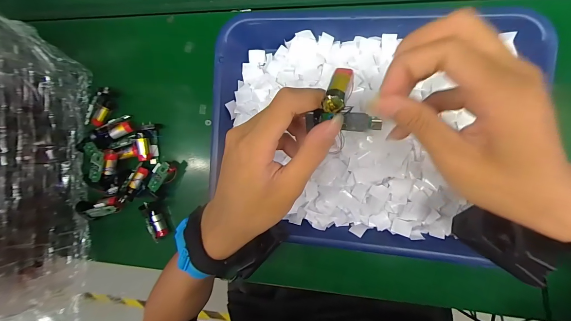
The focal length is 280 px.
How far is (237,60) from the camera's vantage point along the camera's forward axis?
0.327 m

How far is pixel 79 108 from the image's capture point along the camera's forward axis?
0.357m

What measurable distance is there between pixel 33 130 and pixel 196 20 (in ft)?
1.182

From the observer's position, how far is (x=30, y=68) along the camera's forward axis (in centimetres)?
31.1

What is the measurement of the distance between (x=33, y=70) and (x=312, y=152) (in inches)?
12.98

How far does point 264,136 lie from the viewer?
0.588 ft

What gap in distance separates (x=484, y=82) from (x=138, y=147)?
358mm

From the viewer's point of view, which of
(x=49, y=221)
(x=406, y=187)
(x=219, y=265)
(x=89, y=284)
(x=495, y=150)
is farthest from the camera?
(x=89, y=284)

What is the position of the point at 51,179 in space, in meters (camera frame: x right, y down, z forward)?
(-0.298, 0.024, 0.354)

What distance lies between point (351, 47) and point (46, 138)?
0.365 metres

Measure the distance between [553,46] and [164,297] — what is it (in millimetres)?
469

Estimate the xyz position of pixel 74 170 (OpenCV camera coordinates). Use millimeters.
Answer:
(-288, 14, 378)

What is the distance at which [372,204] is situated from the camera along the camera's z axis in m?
0.309

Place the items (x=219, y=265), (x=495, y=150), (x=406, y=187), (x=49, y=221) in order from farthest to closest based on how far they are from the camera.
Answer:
(x=49, y=221)
(x=406, y=187)
(x=219, y=265)
(x=495, y=150)

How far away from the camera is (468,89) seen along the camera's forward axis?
0.474 ft

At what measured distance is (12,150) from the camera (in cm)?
28.0

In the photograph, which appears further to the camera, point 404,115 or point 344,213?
point 344,213

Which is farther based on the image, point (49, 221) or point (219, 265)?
point (49, 221)

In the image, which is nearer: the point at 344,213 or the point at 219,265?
the point at 219,265

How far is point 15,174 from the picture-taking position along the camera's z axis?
11.40 inches

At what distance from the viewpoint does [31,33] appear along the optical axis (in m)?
0.307

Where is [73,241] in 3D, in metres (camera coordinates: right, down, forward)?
(-0.284, 0.108, 0.371)

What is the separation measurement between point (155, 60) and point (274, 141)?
15.05 inches
